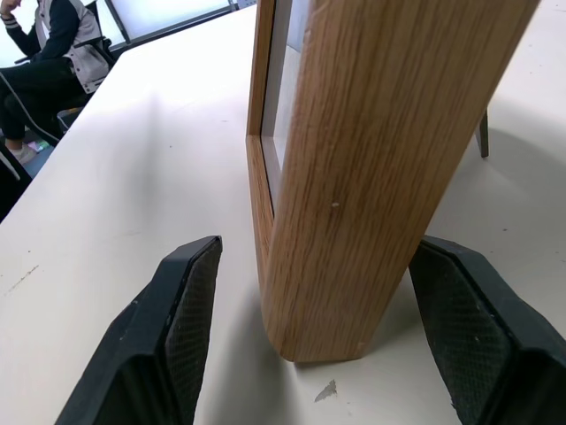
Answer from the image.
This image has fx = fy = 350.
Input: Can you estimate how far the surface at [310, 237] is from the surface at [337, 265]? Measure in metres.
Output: Roughly 0.010 meters
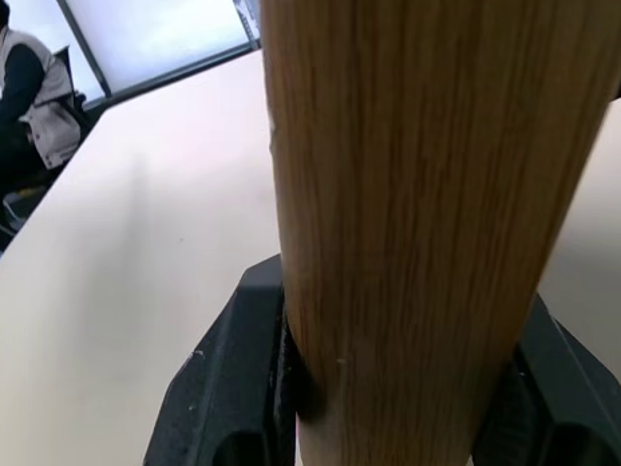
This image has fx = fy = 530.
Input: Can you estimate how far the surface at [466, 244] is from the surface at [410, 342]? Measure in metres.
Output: Roughly 0.015 meters
